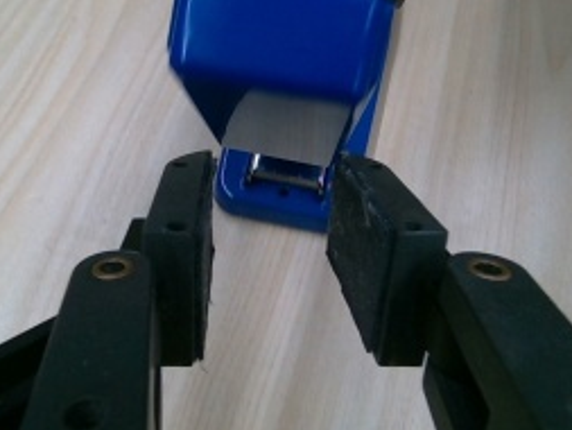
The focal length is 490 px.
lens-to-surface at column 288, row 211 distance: 0.166 m
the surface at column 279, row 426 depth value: 0.146 m
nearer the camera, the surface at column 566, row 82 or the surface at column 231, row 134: the surface at column 231, row 134
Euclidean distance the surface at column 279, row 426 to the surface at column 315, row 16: 0.121 m
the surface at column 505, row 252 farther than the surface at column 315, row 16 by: 0.110 m
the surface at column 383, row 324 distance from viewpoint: 0.084 m
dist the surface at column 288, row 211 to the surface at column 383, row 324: 0.085 m
